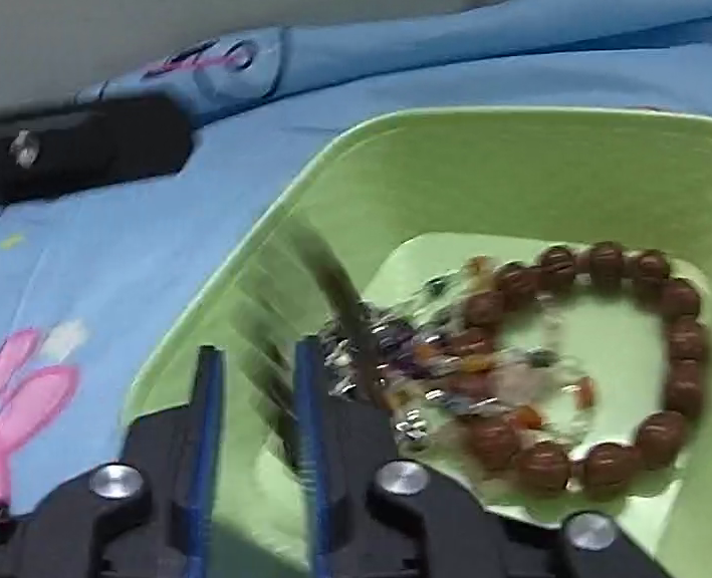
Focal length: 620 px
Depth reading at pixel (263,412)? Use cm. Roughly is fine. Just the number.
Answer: 21
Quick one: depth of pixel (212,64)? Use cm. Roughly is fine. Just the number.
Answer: 38
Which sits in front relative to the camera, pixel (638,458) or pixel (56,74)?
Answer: pixel (638,458)
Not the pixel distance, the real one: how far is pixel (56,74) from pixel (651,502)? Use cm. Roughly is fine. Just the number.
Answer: 49
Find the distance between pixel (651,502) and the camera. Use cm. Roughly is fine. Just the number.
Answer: 15
